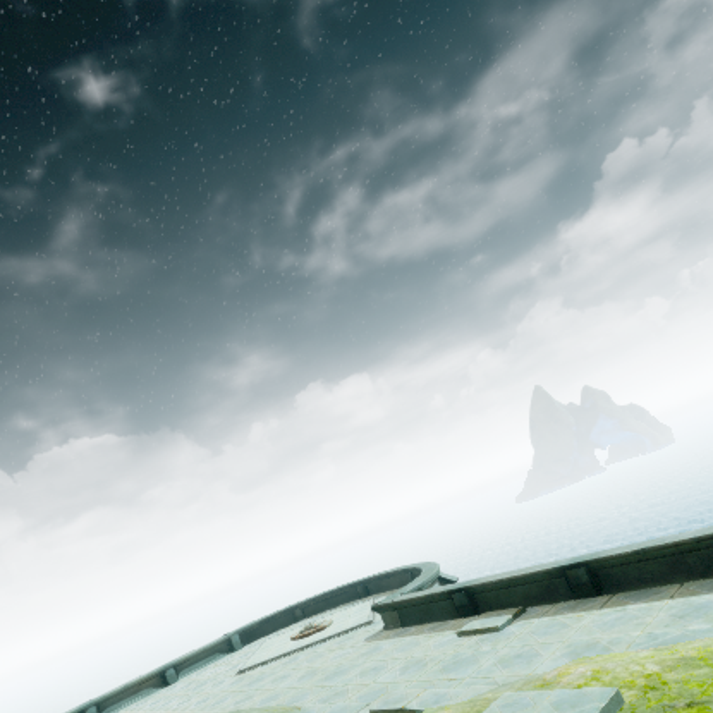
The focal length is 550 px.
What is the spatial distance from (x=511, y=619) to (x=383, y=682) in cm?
362

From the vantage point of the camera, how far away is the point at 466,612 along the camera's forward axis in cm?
1565

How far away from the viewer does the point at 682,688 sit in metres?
6.38

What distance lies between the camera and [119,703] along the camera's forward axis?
69.1ft

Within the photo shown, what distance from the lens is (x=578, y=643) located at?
1065 cm

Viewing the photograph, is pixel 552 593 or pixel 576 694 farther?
pixel 552 593

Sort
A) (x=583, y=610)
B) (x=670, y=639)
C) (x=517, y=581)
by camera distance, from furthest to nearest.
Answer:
(x=517, y=581), (x=583, y=610), (x=670, y=639)

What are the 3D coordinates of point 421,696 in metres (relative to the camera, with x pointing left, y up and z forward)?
(-1.25, -6.82, 10.31)

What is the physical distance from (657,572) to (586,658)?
4.96 metres

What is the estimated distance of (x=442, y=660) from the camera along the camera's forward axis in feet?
40.9

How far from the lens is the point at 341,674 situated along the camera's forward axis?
565 inches

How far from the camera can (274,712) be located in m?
11.6

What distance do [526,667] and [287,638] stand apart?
15610 mm

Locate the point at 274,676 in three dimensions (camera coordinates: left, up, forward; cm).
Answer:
(280, -1090, 1702)

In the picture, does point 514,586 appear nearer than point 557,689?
No

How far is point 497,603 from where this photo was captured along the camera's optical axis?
49.8 ft

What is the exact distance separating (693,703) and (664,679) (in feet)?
2.60

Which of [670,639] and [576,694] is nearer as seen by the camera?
[576,694]

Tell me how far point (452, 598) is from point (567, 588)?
11.6 feet

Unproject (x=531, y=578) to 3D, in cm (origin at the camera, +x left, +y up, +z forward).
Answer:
(-445, -597, 1432)

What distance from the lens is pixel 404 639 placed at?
617 inches

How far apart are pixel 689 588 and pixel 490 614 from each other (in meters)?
4.88

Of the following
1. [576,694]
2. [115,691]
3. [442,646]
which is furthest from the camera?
[115,691]
